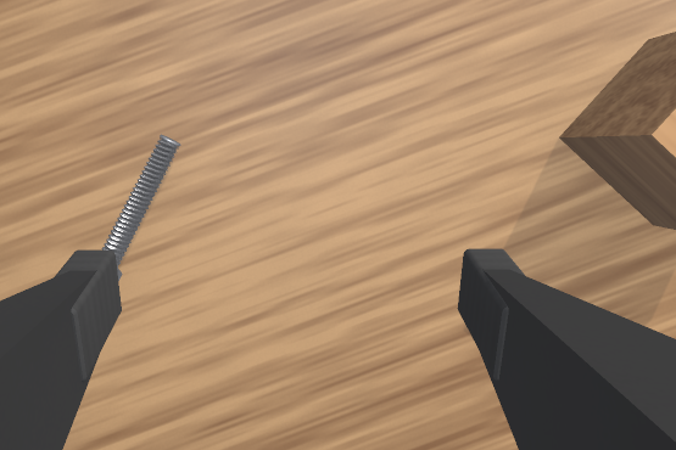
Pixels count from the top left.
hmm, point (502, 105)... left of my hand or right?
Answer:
right
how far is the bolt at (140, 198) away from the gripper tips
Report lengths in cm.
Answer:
8.4
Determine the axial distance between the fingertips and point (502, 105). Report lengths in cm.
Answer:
8.8
